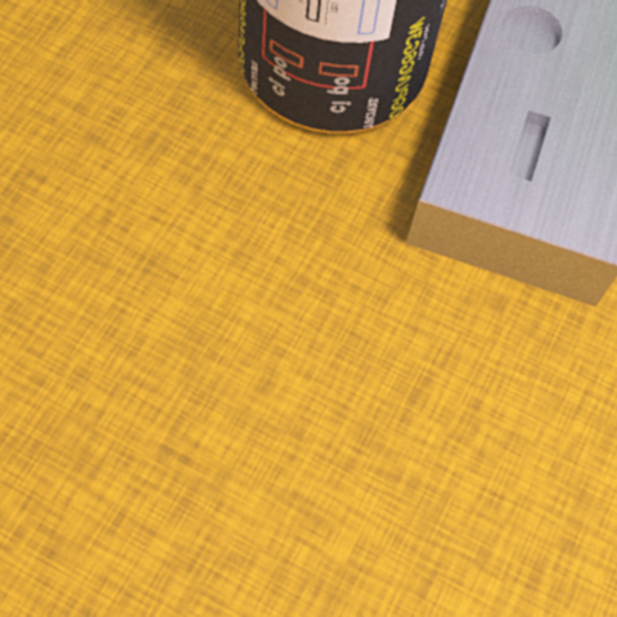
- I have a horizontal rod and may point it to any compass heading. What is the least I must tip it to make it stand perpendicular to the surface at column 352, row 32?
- roughly 0 deg
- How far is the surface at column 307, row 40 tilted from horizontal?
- roughly 90 deg
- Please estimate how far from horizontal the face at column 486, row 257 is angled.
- roughly 90 deg
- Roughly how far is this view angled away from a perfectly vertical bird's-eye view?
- roughly 26 deg
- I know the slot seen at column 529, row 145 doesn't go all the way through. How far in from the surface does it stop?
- roughly 0.6 centimeters
